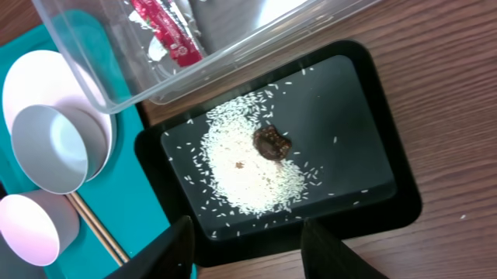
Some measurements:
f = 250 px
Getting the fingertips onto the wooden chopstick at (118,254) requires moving 20.7cm to the left, 26.6cm down and 21.5cm forward.
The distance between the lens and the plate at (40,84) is 35.5cm.
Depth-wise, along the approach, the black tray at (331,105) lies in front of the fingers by 18.5cm.
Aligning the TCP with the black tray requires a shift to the right.
